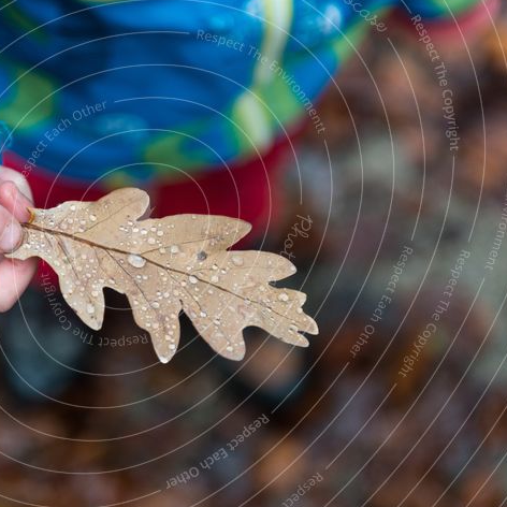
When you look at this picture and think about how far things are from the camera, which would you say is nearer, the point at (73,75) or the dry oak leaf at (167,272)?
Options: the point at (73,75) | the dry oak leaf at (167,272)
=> the dry oak leaf at (167,272)
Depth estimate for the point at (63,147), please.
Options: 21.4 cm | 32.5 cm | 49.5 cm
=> 49.5 cm
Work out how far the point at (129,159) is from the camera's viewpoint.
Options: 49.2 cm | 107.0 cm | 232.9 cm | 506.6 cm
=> 49.2 cm
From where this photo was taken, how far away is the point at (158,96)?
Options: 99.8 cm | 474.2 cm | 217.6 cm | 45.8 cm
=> 45.8 cm
